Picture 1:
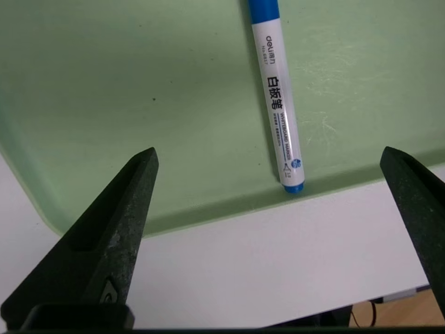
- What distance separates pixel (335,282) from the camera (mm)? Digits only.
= 258
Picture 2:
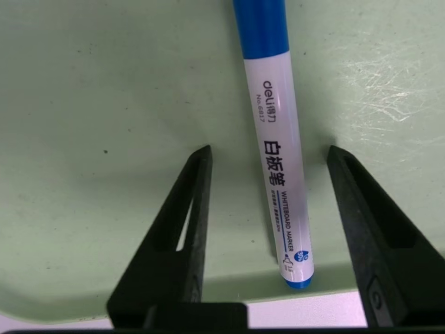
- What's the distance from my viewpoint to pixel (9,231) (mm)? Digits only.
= 146
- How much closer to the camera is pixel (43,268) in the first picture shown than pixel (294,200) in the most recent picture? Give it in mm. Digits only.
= 40
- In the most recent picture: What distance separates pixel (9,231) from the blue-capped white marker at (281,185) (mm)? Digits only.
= 129
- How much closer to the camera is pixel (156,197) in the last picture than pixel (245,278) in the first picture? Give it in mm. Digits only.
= 115
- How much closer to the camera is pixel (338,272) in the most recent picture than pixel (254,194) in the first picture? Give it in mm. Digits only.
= 64
